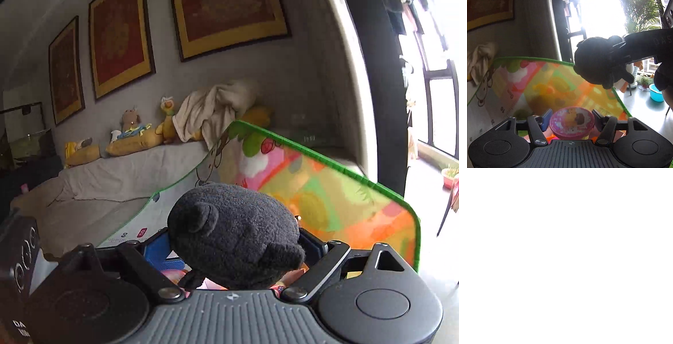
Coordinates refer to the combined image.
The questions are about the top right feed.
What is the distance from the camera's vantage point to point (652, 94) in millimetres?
1229

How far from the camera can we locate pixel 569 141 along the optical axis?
6.4 cm

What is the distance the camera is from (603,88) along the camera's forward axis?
417 millimetres

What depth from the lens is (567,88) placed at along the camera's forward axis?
409mm

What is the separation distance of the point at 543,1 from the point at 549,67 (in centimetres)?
56.7

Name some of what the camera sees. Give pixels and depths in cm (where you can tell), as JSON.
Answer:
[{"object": "small tub", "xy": [572, 124]}, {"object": "foam play mat", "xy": [550, 84], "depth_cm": 40.3}]

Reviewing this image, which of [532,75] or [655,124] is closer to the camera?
[532,75]

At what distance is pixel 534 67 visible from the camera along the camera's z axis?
0.411 meters

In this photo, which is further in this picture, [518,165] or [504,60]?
[504,60]

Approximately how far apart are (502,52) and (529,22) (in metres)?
0.395

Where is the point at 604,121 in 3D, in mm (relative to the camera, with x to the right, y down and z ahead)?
(34, 37, 96)

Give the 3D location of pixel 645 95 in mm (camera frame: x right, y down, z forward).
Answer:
(1222, 191, 1385)

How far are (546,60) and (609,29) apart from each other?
7.519ft

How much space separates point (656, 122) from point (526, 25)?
1775mm

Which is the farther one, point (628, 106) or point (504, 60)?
point (628, 106)

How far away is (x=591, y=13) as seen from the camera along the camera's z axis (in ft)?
7.419

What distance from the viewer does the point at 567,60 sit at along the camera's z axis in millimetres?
1155

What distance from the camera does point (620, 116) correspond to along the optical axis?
0.348m
